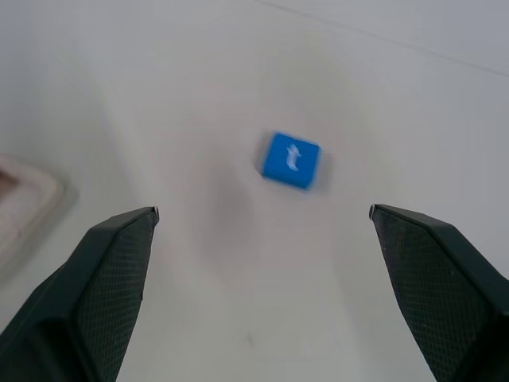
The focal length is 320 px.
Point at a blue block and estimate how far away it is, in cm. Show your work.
Pixel: (290, 163)
Edges: (268, 153), (316, 168)
Span in the image = sqrt((316 - 268)**2 + (168 - 153)**2) = 50 px
Real span ~ 3.1 cm
Depth = focal length * real span / span in the image = 320 * 3.1 / 50 = 19.8 cm
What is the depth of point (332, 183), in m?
0.199
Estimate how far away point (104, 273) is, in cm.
6.5
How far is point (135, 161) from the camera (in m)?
0.197
